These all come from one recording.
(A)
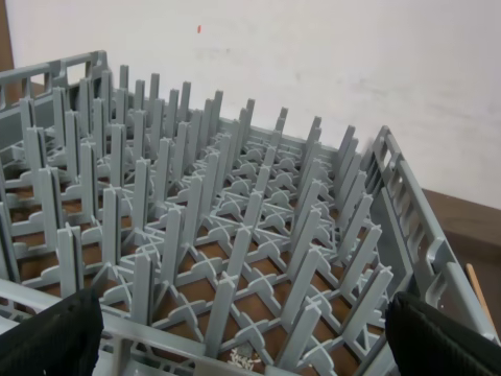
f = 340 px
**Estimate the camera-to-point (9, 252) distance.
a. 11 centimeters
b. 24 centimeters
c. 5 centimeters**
b

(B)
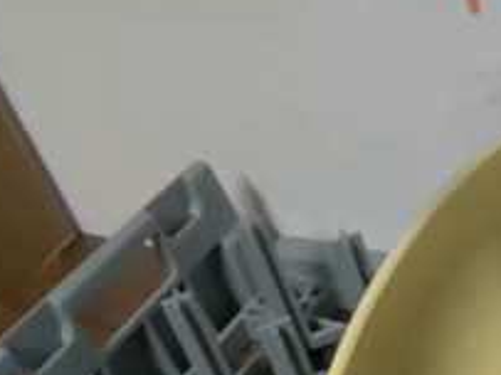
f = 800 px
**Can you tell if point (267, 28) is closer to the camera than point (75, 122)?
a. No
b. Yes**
b

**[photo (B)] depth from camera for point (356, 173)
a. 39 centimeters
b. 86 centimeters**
a

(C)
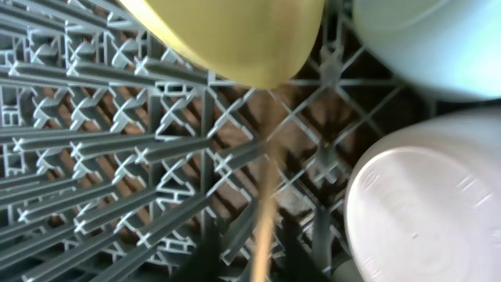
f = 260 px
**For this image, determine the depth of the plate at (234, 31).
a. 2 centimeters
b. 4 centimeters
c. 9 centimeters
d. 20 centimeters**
c

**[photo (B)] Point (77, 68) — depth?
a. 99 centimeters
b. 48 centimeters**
b

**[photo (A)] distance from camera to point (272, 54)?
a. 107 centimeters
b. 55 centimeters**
b

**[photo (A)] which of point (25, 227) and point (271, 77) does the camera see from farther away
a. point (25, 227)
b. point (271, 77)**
b

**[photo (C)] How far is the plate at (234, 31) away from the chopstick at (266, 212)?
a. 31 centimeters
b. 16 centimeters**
b

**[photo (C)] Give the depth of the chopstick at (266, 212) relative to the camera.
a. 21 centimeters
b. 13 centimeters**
a

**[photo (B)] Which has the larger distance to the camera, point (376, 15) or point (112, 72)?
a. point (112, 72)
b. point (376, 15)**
a

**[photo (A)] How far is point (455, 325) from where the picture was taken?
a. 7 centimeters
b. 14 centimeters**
a

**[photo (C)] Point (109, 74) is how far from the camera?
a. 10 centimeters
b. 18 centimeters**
b

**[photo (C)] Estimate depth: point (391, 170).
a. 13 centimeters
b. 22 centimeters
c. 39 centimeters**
a

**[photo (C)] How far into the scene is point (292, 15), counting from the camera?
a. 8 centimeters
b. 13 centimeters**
b

